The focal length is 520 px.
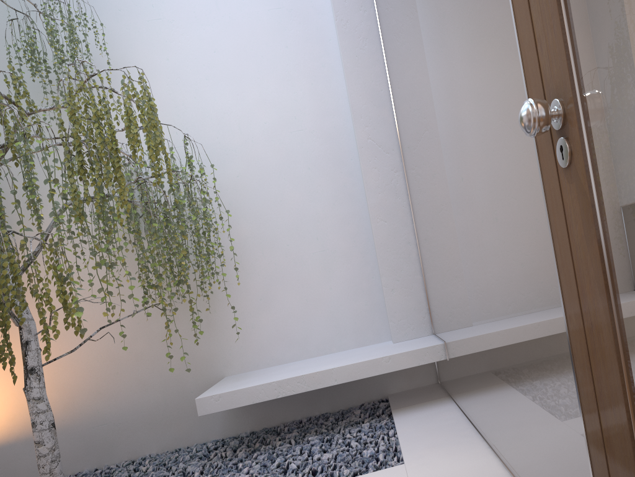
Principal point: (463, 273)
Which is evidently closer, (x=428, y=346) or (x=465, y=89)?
(x=465, y=89)

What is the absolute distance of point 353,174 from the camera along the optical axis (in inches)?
150

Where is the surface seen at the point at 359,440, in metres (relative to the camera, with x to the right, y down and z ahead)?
(-0.58, 0.94, 2.97)

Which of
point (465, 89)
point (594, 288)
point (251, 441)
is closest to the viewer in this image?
point (594, 288)

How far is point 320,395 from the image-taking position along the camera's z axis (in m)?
3.74

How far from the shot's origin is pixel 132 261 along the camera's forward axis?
11.5 feet

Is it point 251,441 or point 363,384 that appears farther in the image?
point 363,384

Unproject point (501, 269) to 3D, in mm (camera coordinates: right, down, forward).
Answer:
(119, -14, 1653)

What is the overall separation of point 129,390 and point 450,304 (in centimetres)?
237

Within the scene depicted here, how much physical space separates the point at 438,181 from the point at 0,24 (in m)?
3.25

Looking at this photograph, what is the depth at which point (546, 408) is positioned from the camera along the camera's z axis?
1462 mm

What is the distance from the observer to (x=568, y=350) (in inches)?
47.9

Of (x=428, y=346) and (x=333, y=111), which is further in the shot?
(x=333, y=111)

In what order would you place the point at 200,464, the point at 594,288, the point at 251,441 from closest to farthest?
the point at 594,288 → the point at 200,464 → the point at 251,441

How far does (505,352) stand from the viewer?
1.79 m

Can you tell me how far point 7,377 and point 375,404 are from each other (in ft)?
7.75

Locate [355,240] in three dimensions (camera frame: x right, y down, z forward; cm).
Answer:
(-80, -24, 380)

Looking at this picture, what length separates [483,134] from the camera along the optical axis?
1590 millimetres

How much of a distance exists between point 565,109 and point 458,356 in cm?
198

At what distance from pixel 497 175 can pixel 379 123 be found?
93.4 inches

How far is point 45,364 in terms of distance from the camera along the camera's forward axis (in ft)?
9.71

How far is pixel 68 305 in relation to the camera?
225 cm

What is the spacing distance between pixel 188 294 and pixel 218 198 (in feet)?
2.44
